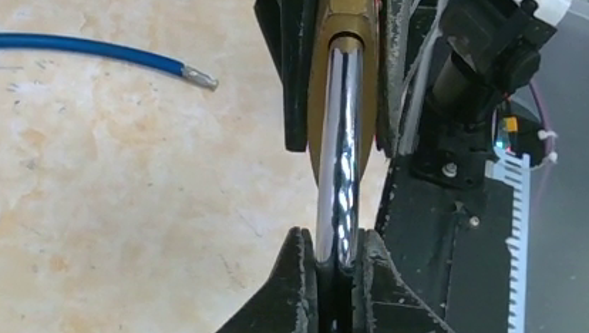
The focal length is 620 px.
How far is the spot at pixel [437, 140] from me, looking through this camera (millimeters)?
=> About 564 millimeters.
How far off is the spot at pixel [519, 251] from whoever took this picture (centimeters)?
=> The depth is 51.8 centimeters.
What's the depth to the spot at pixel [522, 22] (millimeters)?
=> 470 millimeters, roughly.
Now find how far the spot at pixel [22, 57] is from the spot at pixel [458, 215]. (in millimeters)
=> I get 395 millimeters.
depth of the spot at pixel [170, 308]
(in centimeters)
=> 43.1 centimeters.
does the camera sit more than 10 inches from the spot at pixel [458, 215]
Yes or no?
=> yes
